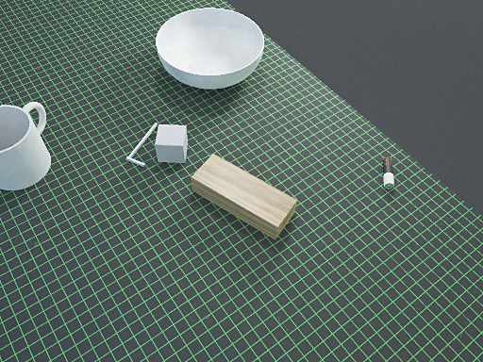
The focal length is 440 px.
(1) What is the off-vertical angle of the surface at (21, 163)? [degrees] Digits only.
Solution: 0
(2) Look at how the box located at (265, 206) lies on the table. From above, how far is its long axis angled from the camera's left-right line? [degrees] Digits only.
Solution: 34
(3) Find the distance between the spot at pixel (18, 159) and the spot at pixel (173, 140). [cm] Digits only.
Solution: 20.8
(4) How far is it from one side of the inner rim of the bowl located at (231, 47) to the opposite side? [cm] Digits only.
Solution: 17.9
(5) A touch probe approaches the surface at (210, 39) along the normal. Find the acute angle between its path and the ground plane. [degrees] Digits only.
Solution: 53
